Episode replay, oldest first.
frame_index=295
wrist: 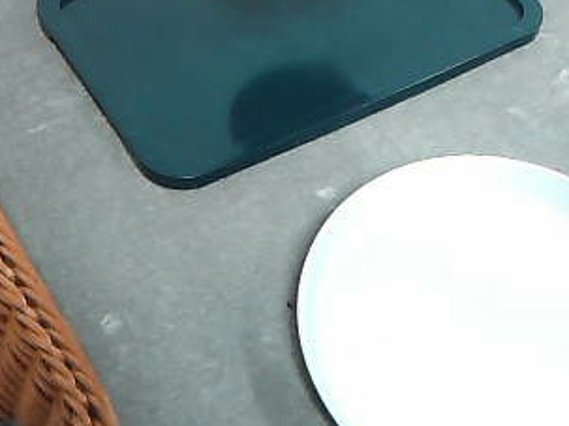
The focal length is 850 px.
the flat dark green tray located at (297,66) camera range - 479 millimeters
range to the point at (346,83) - 472 millimeters
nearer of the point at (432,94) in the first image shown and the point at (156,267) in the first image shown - The point at (156,267) in the first image shown
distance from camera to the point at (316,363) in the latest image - 360 millimeters
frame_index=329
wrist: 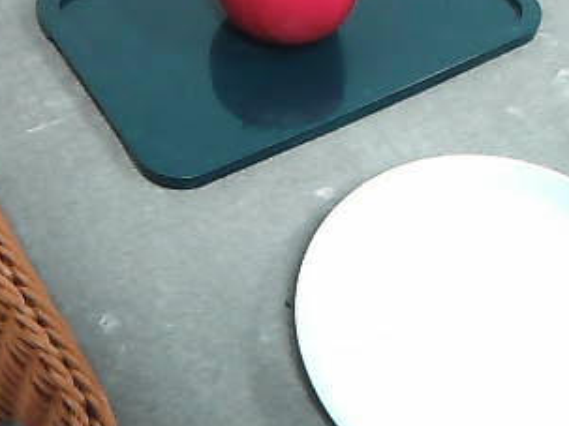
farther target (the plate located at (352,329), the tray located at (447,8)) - The tray
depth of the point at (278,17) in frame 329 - 453 millimeters
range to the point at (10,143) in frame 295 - 438 millimeters
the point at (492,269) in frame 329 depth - 404 millimeters
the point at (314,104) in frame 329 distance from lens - 463 millimeters
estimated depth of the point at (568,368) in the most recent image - 374 millimeters
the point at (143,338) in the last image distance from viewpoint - 377 millimeters
